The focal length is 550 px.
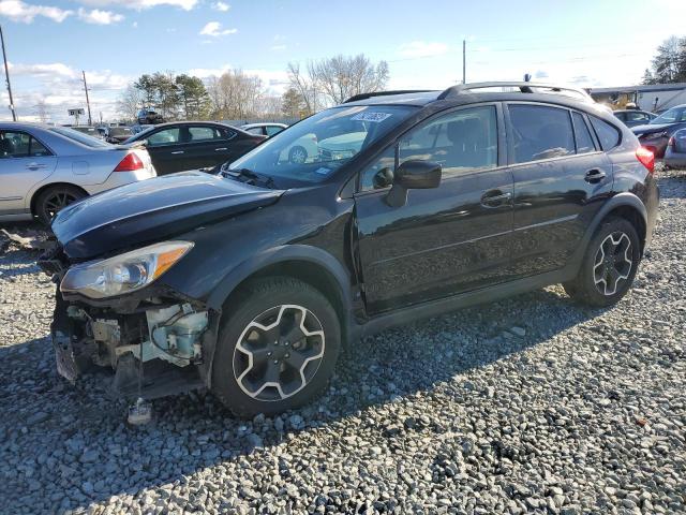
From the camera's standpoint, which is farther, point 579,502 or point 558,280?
point 558,280

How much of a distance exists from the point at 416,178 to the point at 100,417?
88.2 inches

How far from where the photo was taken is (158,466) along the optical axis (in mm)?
2664

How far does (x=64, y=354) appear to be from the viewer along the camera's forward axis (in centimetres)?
284

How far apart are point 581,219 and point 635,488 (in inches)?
87.1

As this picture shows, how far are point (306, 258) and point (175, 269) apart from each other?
0.69 meters

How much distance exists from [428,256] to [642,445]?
1535mm

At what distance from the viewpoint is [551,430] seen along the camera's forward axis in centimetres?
292

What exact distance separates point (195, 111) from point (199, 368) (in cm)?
7124

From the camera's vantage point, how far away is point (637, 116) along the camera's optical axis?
20.6 meters

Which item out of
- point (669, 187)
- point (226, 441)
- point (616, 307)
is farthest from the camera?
point (669, 187)

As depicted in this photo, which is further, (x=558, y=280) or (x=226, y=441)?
(x=558, y=280)

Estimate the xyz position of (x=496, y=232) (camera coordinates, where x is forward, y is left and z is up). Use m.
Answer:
(3.74, -1.05, 0.17)

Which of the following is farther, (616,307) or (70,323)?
(616,307)

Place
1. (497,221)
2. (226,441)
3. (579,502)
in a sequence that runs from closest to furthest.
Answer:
(579,502) → (226,441) → (497,221)

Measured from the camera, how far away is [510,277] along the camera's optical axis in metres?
3.94

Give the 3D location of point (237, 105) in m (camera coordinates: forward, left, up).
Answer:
(74.94, 14.49, 20.81)

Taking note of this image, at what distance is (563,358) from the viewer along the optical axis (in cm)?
373

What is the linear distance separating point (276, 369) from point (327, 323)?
384 mm

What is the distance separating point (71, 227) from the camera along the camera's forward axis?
3.04 meters

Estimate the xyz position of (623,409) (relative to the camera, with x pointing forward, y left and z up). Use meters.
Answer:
(3.11, -1.60, -0.86)

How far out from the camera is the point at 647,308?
457cm

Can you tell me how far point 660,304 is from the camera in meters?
4.64
